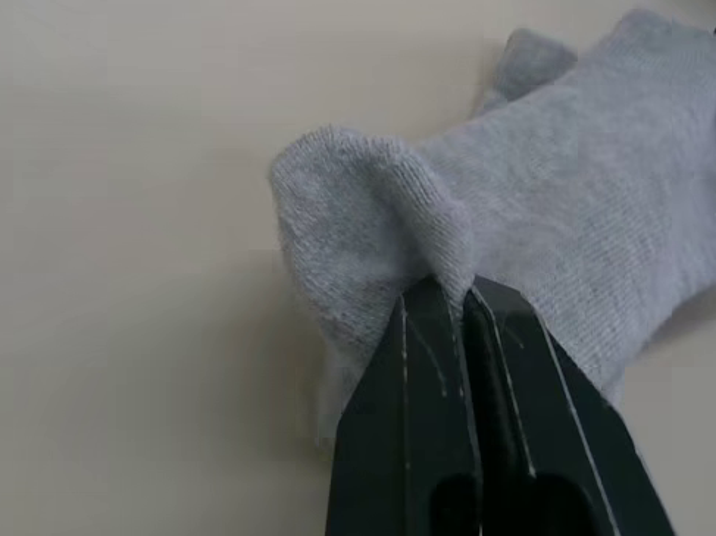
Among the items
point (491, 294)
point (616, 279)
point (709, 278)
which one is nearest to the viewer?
point (491, 294)

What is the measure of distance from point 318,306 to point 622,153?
8.6 centimetres

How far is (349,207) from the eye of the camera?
92 millimetres

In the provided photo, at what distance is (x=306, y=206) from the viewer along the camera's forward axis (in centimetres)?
9.2

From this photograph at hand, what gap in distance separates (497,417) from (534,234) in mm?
58

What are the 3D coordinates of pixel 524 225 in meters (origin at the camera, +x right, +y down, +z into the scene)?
(0.033, -0.009, 0.114)

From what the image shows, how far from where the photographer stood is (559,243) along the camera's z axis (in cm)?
11.2

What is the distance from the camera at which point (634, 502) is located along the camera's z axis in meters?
0.055

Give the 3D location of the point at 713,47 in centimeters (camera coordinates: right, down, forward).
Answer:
(10.7, -6.6, 16.4)

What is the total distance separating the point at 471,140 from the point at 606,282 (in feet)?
0.139

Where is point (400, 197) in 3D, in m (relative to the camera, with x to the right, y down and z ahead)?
(0.007, -0.011, 0.088)

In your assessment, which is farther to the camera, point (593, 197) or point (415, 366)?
point (593, 197)

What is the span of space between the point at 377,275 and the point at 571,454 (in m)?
0.043

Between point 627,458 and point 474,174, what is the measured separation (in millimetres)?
73

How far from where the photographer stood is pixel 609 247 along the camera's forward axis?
11.4cm

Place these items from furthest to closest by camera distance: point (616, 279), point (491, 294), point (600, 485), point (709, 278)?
point (709, 278) > point (616, 279) > point (491, 294) > point (600, 485)

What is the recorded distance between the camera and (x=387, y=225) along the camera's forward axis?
0.300 feet

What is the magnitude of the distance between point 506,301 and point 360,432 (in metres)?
0.029

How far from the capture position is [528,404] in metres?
0.062

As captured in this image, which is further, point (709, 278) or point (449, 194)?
point (709, 278)

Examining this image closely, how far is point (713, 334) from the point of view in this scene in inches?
6.85

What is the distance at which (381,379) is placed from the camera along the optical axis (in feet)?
0.221

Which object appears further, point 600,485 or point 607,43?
point 607,43
